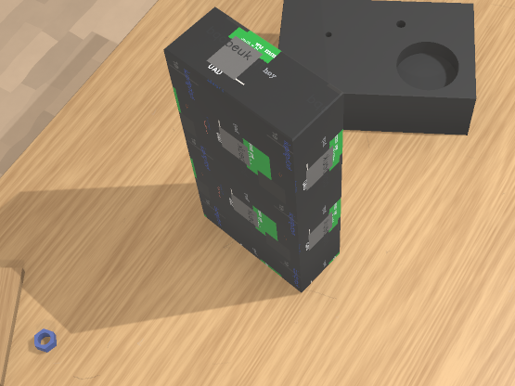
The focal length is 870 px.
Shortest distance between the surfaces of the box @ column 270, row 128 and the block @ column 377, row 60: 5 cm
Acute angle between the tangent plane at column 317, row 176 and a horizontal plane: 90 deg
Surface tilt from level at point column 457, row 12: 0 deg
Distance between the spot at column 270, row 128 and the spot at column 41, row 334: 24 cm
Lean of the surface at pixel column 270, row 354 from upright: 90 deg
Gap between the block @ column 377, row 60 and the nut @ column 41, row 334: 22 cm
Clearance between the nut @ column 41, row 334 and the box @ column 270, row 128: 13 cm
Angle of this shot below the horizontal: 58 deg
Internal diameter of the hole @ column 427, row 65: 4 cm
